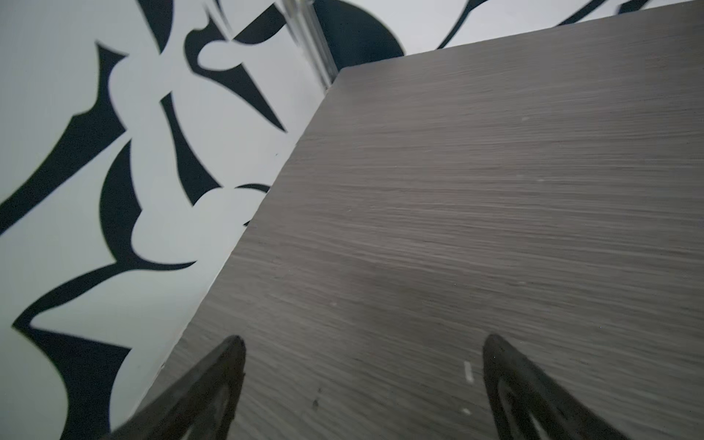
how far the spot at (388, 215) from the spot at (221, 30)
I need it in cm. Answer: About 33.1 cm
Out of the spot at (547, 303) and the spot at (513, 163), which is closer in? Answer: The spot at (547, 303)
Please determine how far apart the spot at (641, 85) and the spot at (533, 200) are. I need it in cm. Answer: About 15.3 cm
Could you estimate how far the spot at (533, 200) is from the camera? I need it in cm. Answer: About 19.1 cm
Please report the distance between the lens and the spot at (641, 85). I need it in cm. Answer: About 21.8 cm
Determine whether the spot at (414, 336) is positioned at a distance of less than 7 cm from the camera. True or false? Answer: False
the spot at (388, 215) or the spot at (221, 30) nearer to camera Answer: The spot at (388, 215)
